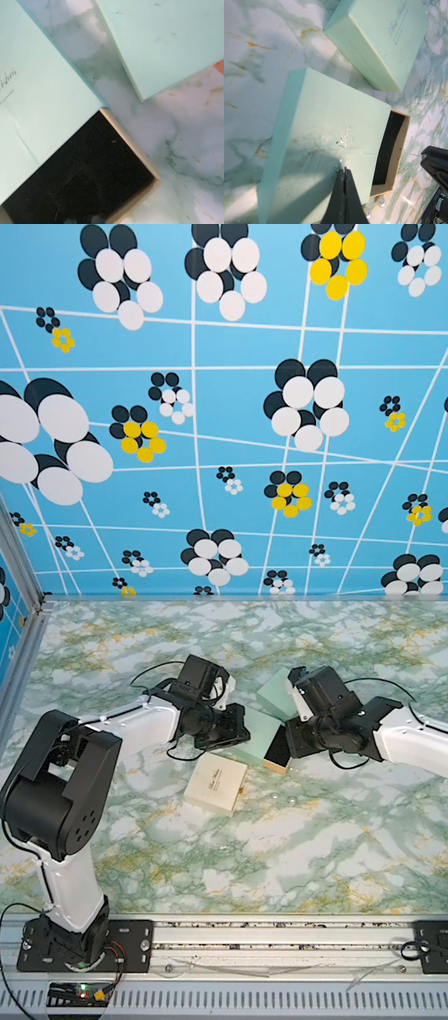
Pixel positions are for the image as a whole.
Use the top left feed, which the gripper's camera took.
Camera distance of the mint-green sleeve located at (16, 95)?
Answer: 128 millimetres
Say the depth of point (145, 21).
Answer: 126 millimetres
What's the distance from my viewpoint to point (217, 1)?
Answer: 126 millimetres
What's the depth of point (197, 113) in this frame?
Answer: 159 millimetres
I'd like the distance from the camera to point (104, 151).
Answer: 133 millimetres
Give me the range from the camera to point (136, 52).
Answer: 126 millimetres
